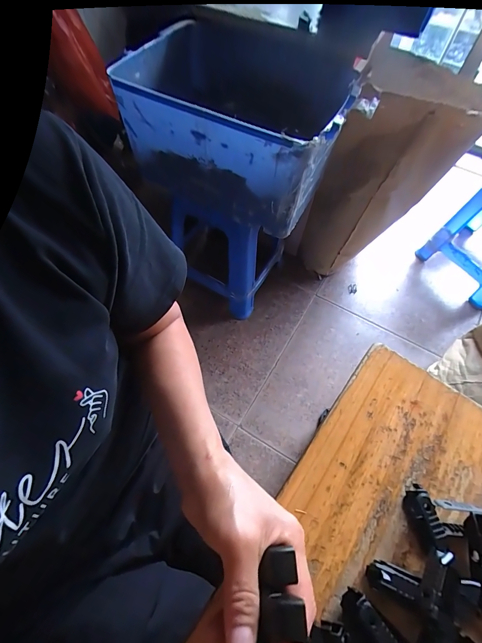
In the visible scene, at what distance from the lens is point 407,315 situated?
127.1 centimetres

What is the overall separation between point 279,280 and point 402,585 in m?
1.132

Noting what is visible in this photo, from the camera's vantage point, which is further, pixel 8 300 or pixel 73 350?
pixel 73 350

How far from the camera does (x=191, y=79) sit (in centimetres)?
81.5

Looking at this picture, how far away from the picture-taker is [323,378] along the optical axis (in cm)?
110.1

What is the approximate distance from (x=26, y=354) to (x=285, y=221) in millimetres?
674

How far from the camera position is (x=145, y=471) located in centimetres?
36.3

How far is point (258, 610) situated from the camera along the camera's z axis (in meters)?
0.182

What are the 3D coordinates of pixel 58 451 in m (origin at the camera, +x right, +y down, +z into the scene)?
(-0.129, 0.092, 0.225)

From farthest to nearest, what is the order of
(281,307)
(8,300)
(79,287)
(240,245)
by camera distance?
(281,307) → (240,245) → (79,287) → (8,300)

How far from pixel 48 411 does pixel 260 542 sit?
0.159 meters

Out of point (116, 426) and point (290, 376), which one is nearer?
point (116, 426)

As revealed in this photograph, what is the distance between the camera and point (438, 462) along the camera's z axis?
289 millimetres

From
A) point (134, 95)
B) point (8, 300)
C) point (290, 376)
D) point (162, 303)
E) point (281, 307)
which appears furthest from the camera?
point (281, 307)

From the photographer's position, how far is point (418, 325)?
1.247 metres

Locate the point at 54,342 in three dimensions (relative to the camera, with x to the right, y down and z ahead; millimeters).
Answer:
(-118, 14, 202)

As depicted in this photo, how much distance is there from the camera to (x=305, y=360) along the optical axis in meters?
1.138

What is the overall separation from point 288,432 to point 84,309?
0.907m

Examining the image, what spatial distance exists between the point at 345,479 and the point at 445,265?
1.391m

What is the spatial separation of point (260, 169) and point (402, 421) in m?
0.547

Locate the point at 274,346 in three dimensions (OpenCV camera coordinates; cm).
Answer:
(12.1, 9.1, 116.8)

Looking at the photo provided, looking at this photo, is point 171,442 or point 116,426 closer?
point 171,442

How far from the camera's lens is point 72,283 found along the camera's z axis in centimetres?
20.1
